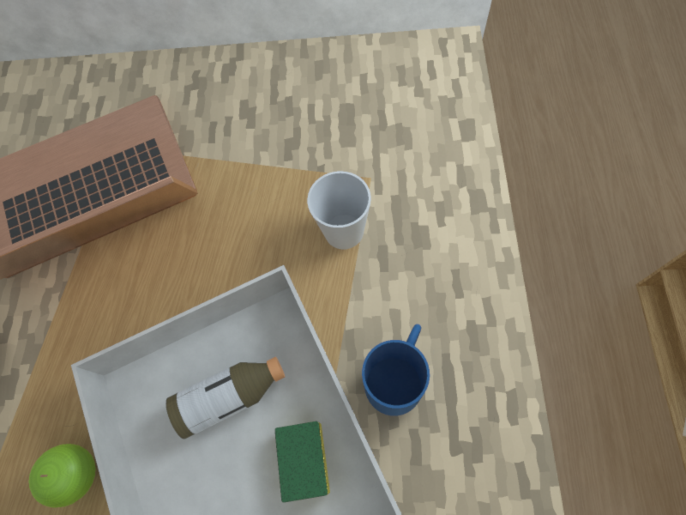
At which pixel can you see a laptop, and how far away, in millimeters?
(88,183), 825 millimeters

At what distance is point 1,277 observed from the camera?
0.76 metres

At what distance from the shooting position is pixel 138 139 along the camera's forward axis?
2.795ft

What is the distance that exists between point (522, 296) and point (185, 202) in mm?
537

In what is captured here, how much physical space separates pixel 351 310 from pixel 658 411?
1184 mm

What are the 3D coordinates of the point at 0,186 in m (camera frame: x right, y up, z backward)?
(-0.567, 0.117, -0.835)

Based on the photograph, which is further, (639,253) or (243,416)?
(639,253)

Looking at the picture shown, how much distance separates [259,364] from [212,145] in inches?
15.55

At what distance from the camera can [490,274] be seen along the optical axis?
734 millimetres

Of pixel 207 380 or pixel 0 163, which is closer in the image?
pixel 207 380

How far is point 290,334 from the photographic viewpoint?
718 mm

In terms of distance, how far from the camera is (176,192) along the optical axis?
701mm

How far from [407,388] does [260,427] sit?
0.669ft

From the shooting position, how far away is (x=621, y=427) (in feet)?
4.66

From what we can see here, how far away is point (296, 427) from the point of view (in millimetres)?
634

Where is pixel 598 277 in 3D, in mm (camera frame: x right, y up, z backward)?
(804, -63, -1586)

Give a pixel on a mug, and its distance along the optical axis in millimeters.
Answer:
[396, 375], 686 millimeters

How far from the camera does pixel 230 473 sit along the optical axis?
2.146 ft

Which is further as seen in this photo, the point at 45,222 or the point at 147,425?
the point at 45,222
